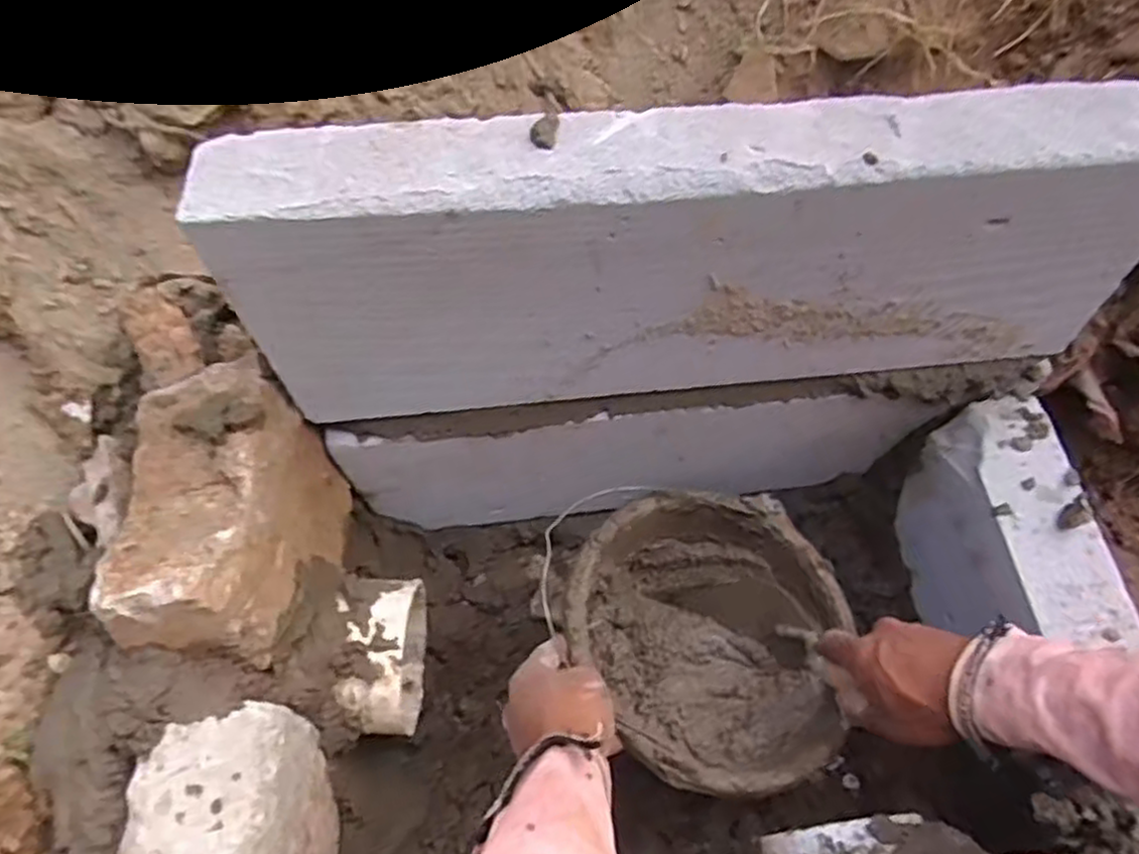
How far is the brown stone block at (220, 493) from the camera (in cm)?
50.6
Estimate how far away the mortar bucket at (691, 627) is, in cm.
60.1
